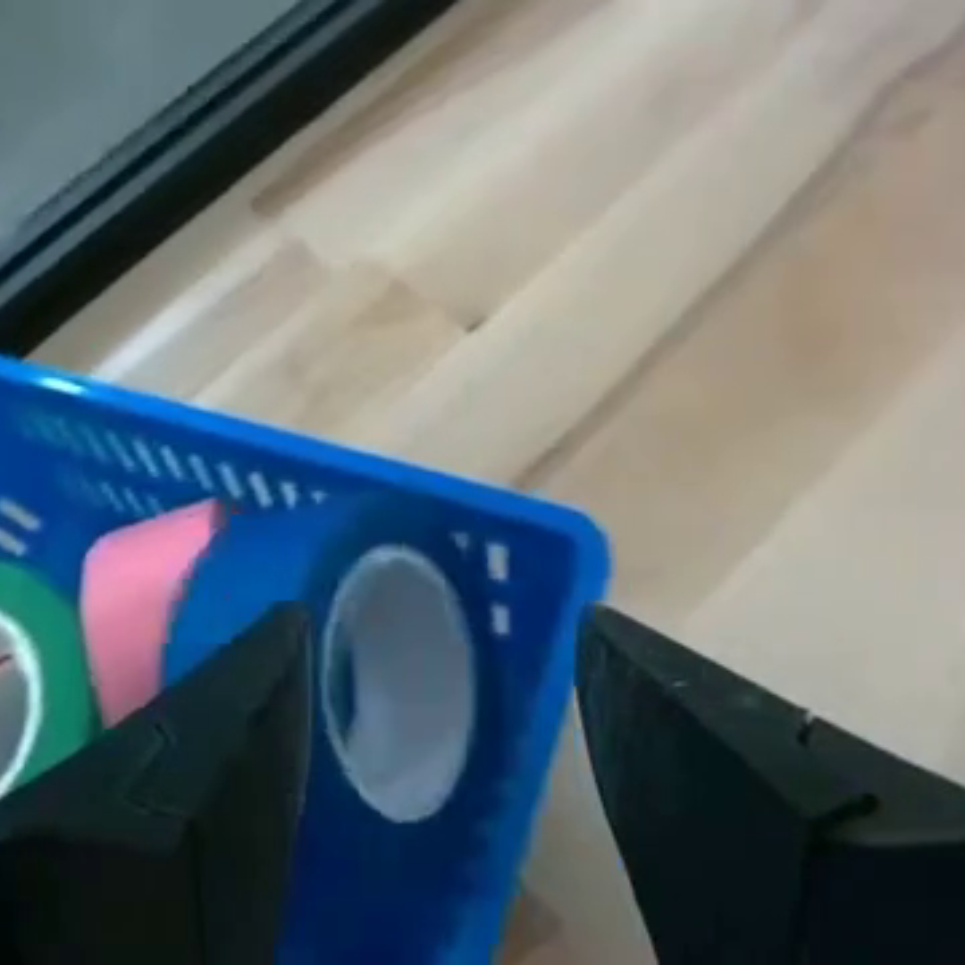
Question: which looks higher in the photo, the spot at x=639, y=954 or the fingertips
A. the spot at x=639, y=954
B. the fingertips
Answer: B.

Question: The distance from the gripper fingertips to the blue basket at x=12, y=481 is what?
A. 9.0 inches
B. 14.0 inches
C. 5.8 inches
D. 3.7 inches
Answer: C.

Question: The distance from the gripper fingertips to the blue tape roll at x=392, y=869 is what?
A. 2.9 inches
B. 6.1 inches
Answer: A.

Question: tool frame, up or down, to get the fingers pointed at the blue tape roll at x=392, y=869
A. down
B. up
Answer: A.

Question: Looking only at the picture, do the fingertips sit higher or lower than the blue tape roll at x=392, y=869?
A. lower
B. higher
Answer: B.

